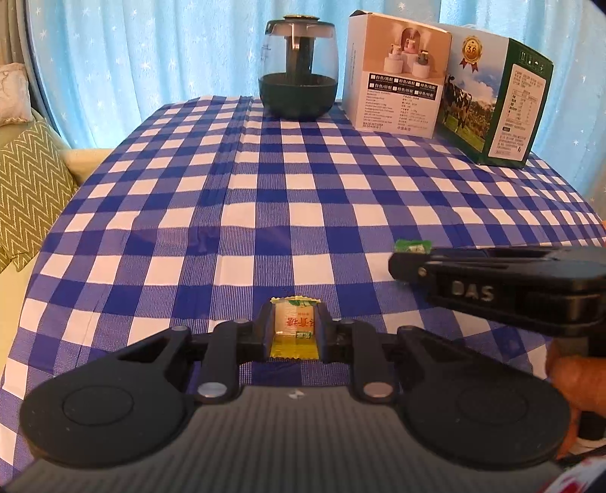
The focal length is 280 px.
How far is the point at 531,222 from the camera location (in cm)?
25.6

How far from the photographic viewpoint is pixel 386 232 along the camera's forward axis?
230 millimetres

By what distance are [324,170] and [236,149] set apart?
0.361 ft

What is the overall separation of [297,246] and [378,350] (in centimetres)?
14.2

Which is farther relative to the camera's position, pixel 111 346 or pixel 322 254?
pixel 322 254

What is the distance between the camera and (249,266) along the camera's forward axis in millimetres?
200

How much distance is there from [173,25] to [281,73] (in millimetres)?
481

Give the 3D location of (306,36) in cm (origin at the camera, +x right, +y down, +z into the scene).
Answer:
(1.7, -30.1, 34.1)

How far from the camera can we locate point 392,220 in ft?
0.792

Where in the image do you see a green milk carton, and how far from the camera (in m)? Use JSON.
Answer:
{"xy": [496, 106], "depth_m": 0.283}

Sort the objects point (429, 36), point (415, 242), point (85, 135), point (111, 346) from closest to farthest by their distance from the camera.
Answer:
point (111, 346) < point (415, 242) < point (429, 36) < point (85, 135)

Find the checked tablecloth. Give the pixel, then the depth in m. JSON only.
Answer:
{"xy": [265, 197], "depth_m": 0.256}

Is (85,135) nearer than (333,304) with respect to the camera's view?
No

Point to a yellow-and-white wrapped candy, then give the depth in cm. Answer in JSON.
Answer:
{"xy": [294, 328], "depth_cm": 13.8}

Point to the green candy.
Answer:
(413, 247)

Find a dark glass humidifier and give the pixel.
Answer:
(297, 68)

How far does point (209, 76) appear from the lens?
0.665 metres

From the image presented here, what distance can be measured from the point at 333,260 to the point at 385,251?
0.044 m

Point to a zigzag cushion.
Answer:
(27, 190)

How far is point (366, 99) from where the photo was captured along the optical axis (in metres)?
0.365

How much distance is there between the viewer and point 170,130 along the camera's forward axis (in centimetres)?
38.4

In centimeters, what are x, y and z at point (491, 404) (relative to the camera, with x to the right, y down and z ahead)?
(4.6, 3.8, 4.5)

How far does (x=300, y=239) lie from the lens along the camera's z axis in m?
0.221
